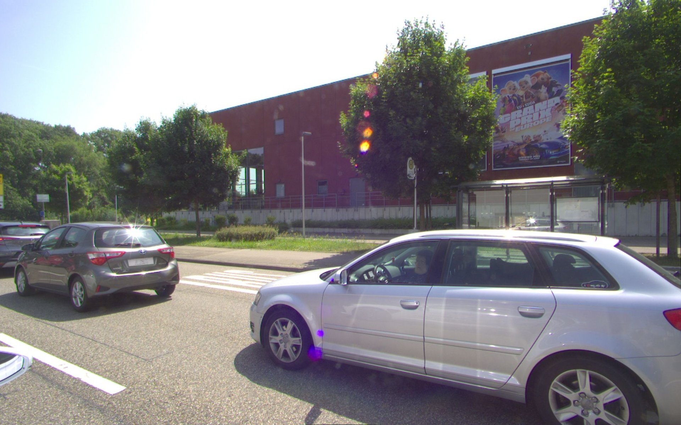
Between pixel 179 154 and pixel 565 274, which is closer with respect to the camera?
pixel 565 274

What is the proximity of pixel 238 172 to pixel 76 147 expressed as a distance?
72671 millimetres

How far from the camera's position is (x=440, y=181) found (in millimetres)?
12536

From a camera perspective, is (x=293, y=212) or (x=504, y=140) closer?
(x=504, y=140)

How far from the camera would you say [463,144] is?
38.0 ft

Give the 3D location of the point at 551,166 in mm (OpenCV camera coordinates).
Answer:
(12916, -3082, 21358)

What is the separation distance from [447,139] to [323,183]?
24.7 meters

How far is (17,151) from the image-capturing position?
65650mm

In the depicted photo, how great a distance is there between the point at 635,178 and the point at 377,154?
7.94 metres

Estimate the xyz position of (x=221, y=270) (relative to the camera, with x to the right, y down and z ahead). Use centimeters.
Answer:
(-385, 158, 1121)

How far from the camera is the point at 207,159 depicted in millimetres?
21153

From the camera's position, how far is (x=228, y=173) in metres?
21.9

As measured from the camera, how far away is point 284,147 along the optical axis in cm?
3257

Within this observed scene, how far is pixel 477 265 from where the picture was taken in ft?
13.3

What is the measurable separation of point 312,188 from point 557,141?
1857cm

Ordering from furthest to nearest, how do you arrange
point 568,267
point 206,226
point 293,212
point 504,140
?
point 206,226 > point 293,212 > point 504,140 > point 568,267

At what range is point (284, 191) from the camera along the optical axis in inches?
1292

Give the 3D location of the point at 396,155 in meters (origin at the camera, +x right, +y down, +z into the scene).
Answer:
(1.94, -2.11, 12.09)

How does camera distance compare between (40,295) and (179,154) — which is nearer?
(40,295)

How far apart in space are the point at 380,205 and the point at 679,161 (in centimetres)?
1882

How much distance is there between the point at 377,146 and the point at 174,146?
13570 mm

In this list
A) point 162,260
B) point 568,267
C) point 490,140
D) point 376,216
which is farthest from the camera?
point 376,216

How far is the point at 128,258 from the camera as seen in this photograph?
618cm
